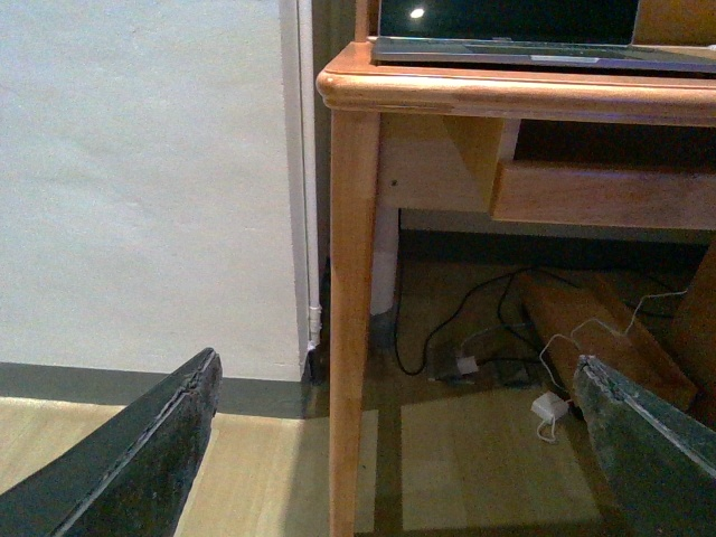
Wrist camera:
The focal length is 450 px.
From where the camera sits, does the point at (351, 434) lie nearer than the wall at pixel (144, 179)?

yes

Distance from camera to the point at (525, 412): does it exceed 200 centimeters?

no

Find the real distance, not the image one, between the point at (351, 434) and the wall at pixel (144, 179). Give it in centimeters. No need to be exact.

49 centimeters

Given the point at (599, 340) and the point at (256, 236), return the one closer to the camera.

the point at (256, 236)

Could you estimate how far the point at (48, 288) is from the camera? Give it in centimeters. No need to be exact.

81 centimeters

